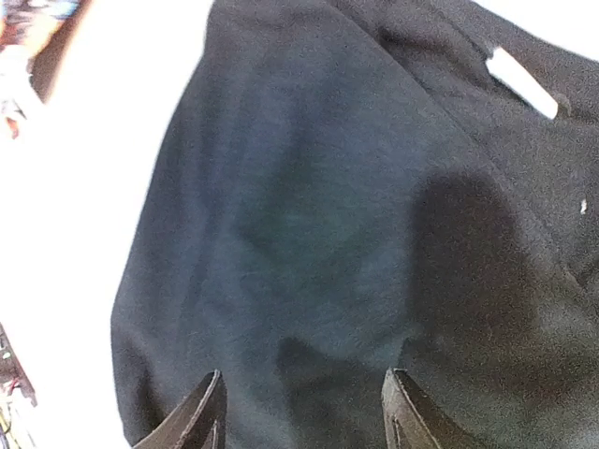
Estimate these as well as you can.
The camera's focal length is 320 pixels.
Question: Which vertical rule-of-thirds line is the white label near column 524, row 82 farther from: right or left? Answer in JSON.
Answer: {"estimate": "left"}

Question: Dragging the white label near column 524, row 82 to the right in the image: away from the centre or toward the centre? Answer in JSON.
Answer: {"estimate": "away from the centre"}

